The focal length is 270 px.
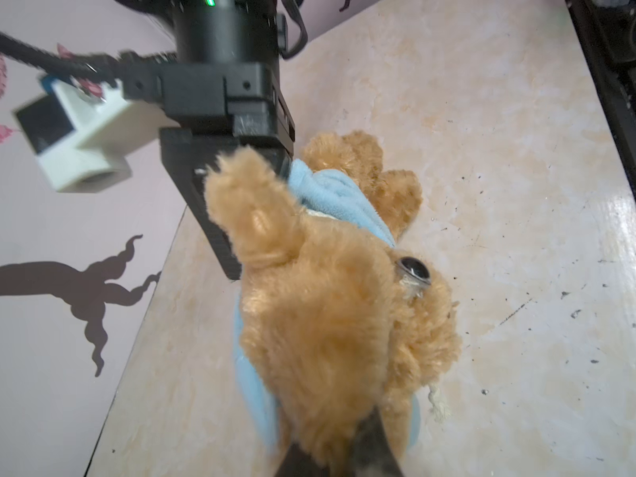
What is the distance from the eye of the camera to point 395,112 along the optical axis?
371 mm

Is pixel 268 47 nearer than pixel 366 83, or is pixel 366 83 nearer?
pixel 268 47

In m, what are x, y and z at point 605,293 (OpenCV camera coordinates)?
(0.216, 0.039, 0.187)

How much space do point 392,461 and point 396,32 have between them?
54.5 cm

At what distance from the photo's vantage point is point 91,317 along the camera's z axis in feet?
1.736

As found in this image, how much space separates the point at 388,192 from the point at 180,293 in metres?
0.429

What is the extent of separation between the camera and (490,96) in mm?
295

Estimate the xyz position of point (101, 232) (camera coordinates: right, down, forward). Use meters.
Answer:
(-0.427, -0.012, 0.556)

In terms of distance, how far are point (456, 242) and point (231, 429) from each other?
333 millimetres

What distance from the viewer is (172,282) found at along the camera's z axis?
544mm

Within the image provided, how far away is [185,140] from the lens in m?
0.140

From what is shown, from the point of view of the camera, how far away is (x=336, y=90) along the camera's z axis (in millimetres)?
471

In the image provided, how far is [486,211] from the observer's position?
10.04 inches

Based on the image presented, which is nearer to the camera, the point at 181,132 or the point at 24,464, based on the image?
the point at 181,132

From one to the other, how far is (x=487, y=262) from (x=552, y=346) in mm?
75

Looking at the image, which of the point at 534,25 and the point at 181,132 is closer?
the point at 181,132

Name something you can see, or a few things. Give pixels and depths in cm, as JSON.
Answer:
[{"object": "cream drawstring", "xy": [438, 402], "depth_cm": 22.2}]

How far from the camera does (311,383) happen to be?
0.248ft
